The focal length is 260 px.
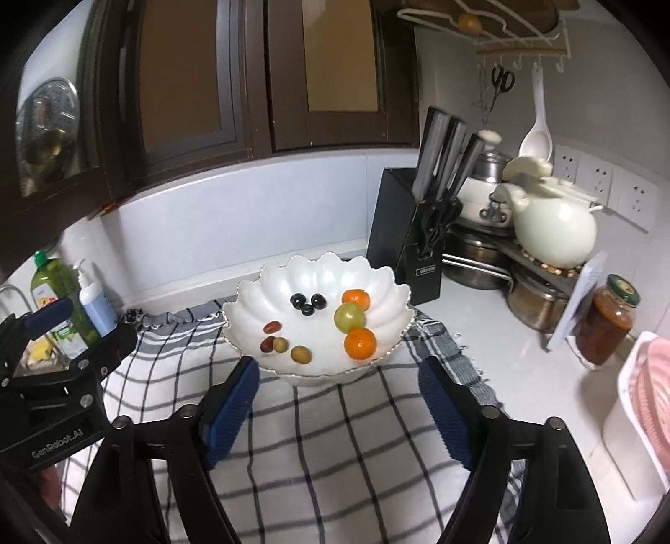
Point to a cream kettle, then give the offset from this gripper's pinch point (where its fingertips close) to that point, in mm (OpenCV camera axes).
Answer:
(553, 230), offset (310, -120, 142)

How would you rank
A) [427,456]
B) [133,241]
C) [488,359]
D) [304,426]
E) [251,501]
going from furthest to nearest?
[133,241] → [488,359] → [304,426] → [427,456] → [251,501]

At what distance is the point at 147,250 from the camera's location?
0.40 m

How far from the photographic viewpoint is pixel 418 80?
452mm

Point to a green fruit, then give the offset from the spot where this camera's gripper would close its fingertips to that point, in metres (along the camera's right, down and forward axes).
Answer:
[349, 318], offset (0.014, 0.009, 0.251)

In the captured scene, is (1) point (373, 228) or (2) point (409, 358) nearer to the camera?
(2) point (409, 358)

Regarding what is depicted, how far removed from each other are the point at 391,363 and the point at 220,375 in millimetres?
253

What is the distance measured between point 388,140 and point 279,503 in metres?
0.69

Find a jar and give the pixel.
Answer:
[605,320]

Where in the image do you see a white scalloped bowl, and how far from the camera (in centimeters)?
[385,293], 42.4 centimeters

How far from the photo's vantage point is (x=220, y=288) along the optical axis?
0.49 metres

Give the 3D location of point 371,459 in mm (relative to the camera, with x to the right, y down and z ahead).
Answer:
(36, 189, 238)

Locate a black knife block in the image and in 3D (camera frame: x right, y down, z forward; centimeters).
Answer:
[413,239], at (11.7, -7.7, 39.1)

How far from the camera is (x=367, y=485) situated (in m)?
0.21

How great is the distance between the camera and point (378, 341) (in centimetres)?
36.5

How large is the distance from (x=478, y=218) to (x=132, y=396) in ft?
2.25

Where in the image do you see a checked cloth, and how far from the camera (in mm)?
[344, 452], 247 mm

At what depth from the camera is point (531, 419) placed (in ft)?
0.79

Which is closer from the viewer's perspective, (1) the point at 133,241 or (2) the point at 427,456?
(2) the point at 427,456

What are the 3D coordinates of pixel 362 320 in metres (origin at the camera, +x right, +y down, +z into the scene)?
(0.035, 0.049, 0.385)

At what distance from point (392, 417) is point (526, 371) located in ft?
0.75

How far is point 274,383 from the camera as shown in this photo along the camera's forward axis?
1.091 feet

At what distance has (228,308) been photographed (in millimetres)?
371
